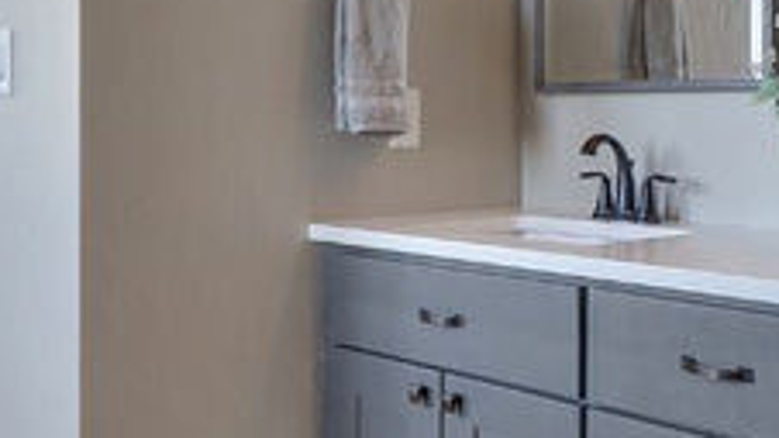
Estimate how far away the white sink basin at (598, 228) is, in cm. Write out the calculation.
Opposite edges: (512, 224), (684, 235)
Real span: about 33.0 cm
Apparent span = sqrt((684 - 512)^2 + (235 - 224)^2) = 172 px
Focal length: about 1150 px
Distance = focal length * real span / apparent span = 1150 * 33.0 / 172 = 220.6 cm
